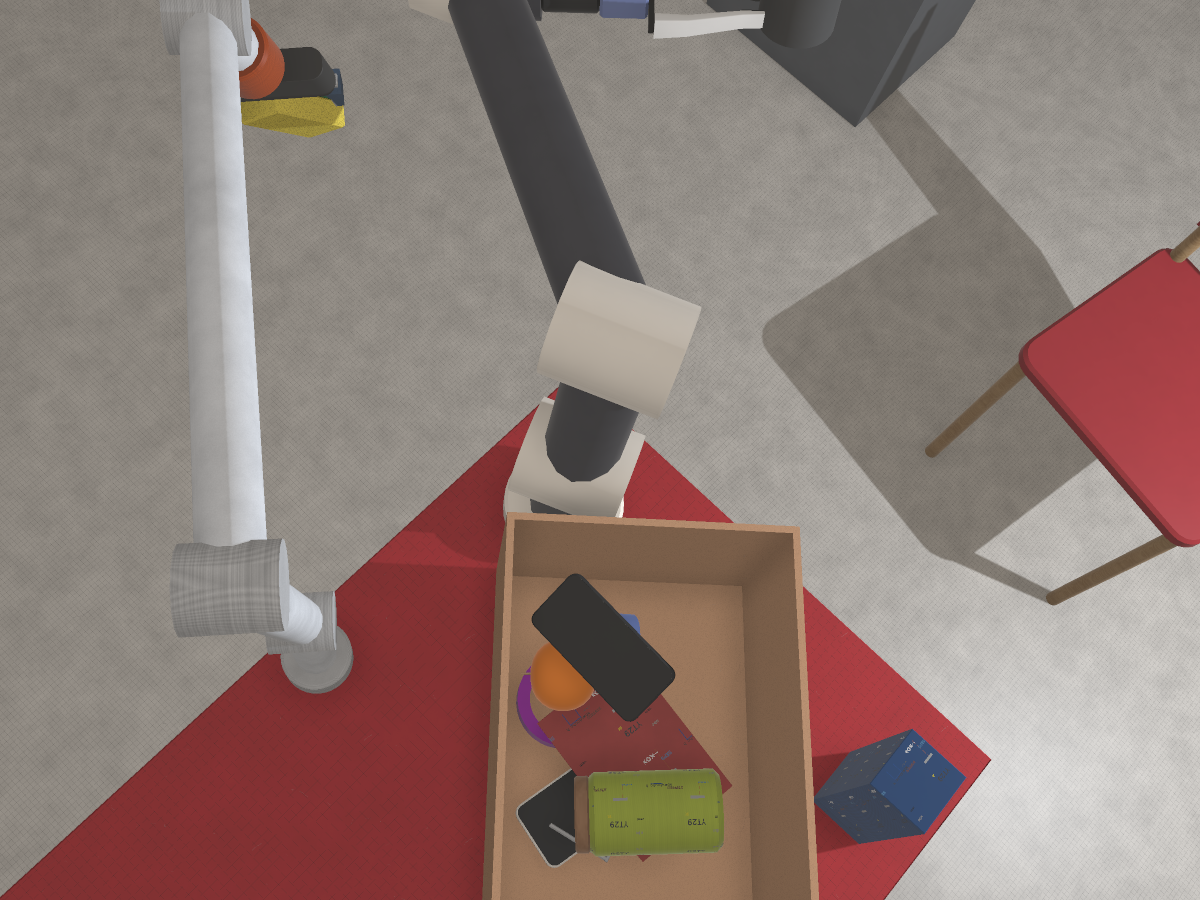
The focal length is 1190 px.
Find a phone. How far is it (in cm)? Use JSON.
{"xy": [603, 647], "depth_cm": 120.8}
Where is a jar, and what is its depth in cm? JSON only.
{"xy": [649, 812], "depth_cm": 119.2}
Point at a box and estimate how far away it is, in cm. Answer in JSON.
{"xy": [889, 789], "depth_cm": 116.6}
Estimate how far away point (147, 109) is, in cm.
253.7
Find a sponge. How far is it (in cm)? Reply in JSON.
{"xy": [294, 115], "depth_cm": 121.4}
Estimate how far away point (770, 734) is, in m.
1.261
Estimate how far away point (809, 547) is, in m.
2.378
